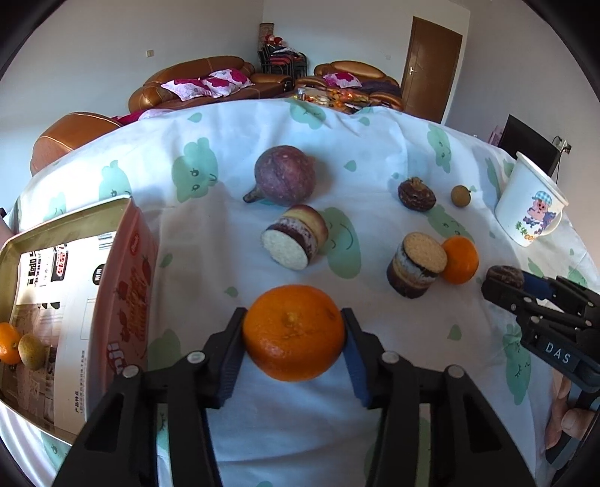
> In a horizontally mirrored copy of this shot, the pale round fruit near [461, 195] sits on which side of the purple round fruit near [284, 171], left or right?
Left
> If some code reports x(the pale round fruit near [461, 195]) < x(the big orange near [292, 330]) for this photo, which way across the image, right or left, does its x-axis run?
Left
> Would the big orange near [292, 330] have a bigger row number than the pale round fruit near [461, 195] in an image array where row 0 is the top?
Yes
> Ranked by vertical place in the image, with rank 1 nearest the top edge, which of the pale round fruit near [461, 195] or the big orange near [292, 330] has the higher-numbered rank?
The big orange
